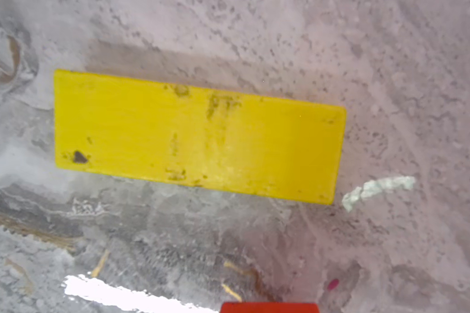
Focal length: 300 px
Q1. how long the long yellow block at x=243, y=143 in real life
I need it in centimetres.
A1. 8.8 cm

